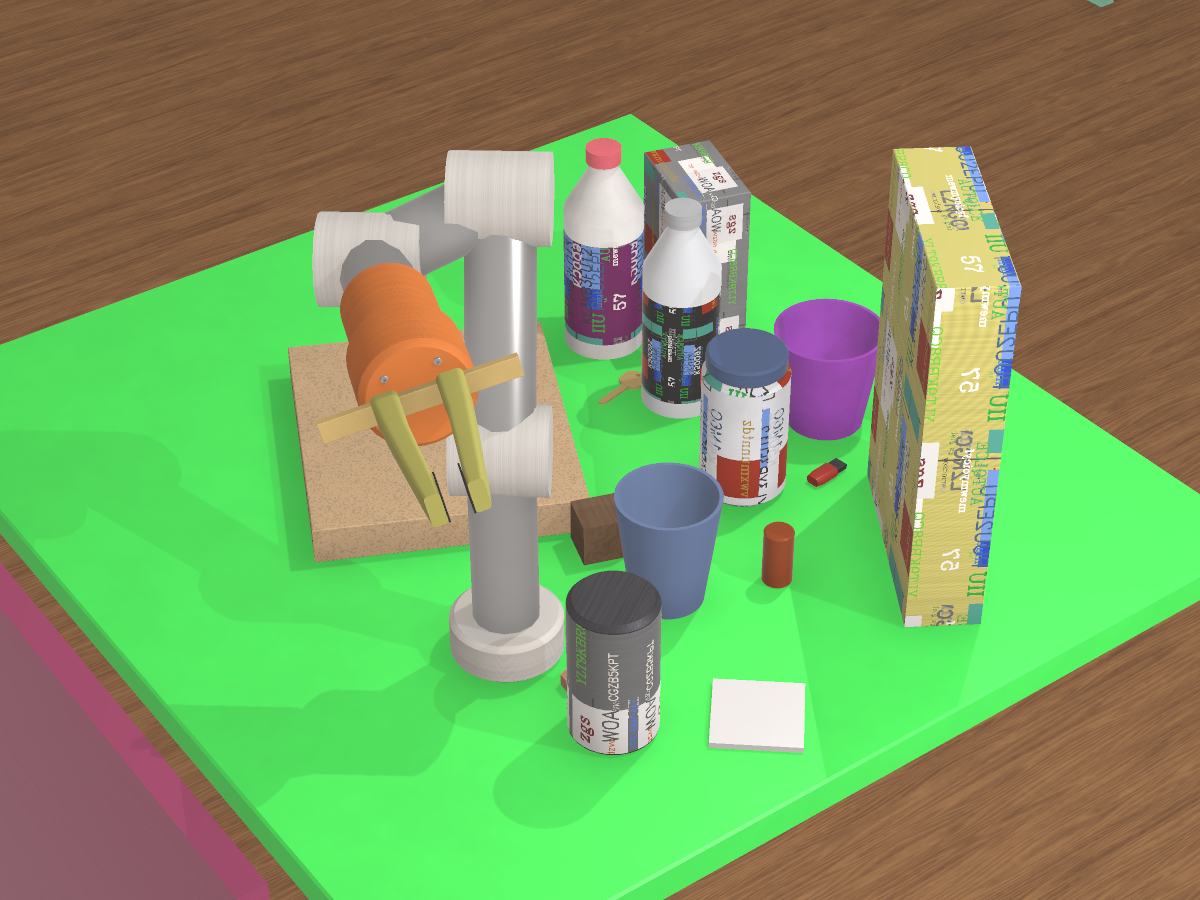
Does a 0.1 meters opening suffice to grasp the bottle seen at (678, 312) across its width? Yes
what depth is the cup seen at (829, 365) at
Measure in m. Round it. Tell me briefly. Somewhere near 2.0 meters.
